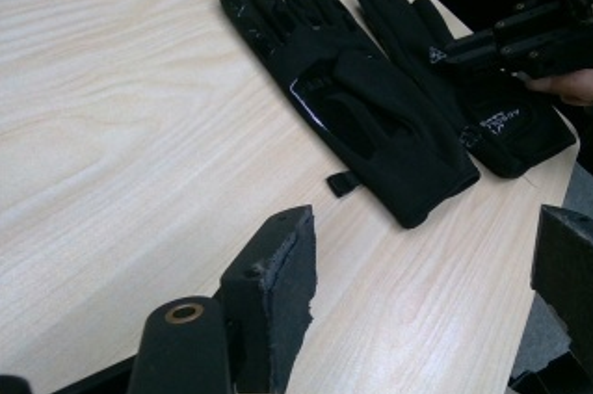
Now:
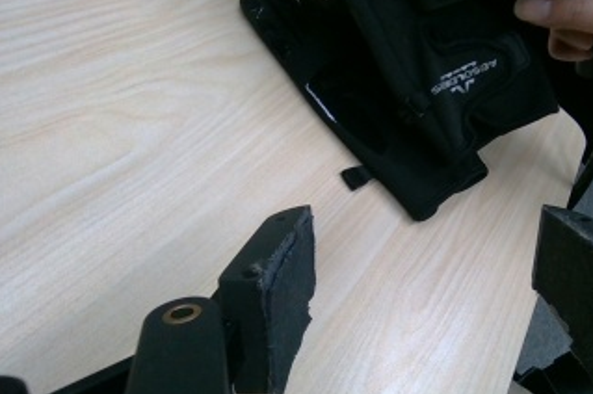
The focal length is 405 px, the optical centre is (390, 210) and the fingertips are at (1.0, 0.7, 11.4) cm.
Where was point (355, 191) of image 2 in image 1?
[342, 198]
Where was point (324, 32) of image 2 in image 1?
[309, 31]
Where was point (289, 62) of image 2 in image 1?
[272, 62]
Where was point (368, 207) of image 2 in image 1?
[356, 214]
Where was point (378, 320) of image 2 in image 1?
[365, 334]
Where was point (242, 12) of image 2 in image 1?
[222, 10]
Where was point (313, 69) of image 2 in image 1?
[298, 70]
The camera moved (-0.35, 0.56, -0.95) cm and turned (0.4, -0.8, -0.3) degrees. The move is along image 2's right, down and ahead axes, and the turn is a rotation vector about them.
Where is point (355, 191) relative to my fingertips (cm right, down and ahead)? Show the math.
Match in image 1: (342, 198)
Lens distortion: small, but the shift is too small to rely on once the turn is undone
Estimated depth: about 24.2 cm
Right of the camera = (x - centre x) * depth / focal length = (355 - 390) * 24.2 / 405 = -2.1 cm
Down from the camera = (y - centre y) * depth / focal length = (191 - 210) * 24.2 / 405 = -1.1 cm
Offset = (right, down, depth) - fingertips = (-2.1, -1.1, 24.2) - (1.0, 0.7, 11.4) = (-3.1, -1.8, 12.8) cm
Between the fingers? no
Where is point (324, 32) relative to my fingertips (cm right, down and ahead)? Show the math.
Match in image 1: (309, 31)
Lens distortion: small
Without the rotation = (309, 31) rotated by (-0.4, 0.8, 0.3) degrees = (316, 34)
Shift in x = 316 - 324 = -8 px, too small to triangulate
Estimated depth: about 27.4 cm
Right of the camera = (x - centre x) * depth / focal length = (324 - 390) * 27.4 / 405 = -4.5 cm
Down from the camera = (y - centre y) * depth / focal length = (32 - 210) * 27.4 / 405 = -12.0 cm
Offset = (right, down, depth) - fingertips = (-4.5, -12.0, 27.4) - (1.0, 0.7, 11.4) = (-5.5, -12.7, 16.0) cm
Between the fingers? no
